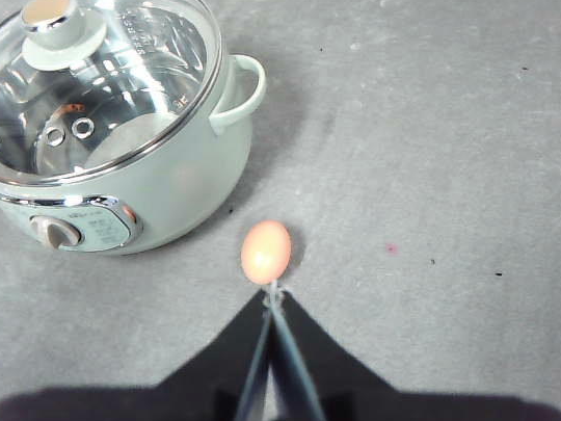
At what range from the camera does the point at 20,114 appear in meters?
0.442

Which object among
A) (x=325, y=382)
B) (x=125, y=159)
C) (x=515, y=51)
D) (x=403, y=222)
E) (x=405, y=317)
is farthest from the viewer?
(x=515, y=51)

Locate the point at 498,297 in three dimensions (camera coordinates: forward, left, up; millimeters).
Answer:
(383, -176, -71)

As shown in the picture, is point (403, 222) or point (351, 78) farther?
point (351, 78)

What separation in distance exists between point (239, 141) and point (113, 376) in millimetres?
229

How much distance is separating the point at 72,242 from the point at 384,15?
0.445m

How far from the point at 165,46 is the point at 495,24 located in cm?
37.2

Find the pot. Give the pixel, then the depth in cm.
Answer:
(143,185), 35.8 cm

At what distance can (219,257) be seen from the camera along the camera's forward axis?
1.442 ft

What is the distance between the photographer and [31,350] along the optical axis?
16.39 inches

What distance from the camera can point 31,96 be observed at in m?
0.447

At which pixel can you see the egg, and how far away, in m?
[266,252], 0.395 m

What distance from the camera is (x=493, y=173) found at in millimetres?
443

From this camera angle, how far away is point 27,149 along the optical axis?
439 millimetres

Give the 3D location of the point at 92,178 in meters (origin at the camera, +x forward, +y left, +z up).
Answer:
(0.334, 0.134, 0.023)

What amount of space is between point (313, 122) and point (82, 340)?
1.023ft

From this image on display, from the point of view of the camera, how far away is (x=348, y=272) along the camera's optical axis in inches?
16.27

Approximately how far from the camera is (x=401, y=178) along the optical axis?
17.90 inches

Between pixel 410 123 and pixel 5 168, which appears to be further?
pixel 410 123
